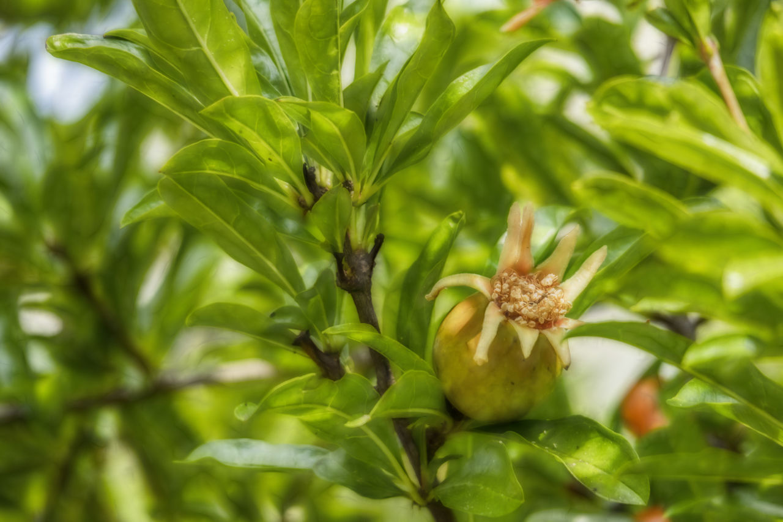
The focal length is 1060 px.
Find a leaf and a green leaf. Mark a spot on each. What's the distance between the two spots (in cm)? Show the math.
Leaf: at (459, 103), depth ≈ 24.2 cm
Green leaf: at (585, 454), depth ≈ 24.5 cm
Gap across the image ≈ 8.6 cm
Depth gap = 24.5 − 24.2 = 0.3 cm
Distance = √(gap across the image² + depth gap²) = √(8.6² + 0.3²) = 8.6 cm
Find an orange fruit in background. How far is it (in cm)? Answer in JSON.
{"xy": [643, 407], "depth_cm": 41.7}
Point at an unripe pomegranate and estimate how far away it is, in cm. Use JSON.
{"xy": [509, 327], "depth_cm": 25.1}
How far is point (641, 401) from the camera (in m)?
0.417
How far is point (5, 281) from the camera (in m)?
0.451
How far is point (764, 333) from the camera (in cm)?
24.9
